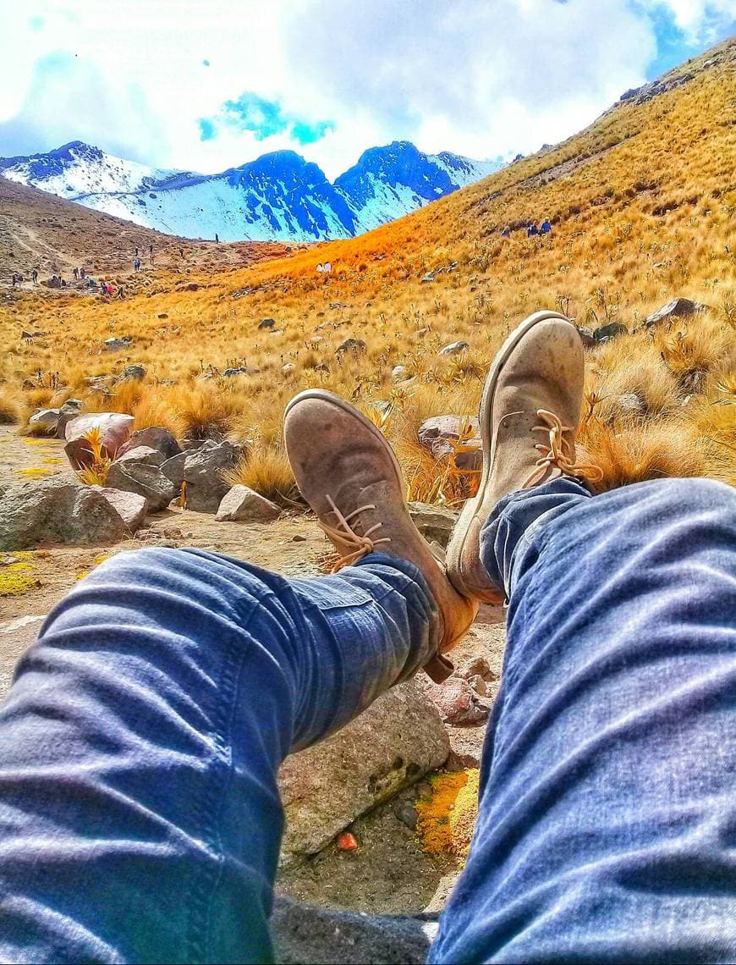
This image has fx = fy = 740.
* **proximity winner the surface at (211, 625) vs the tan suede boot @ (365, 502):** surface at (211, 625)
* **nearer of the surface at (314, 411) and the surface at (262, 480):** surface at (314, 411)
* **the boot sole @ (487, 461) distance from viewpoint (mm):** 715
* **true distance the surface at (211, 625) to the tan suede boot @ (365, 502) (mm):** 336
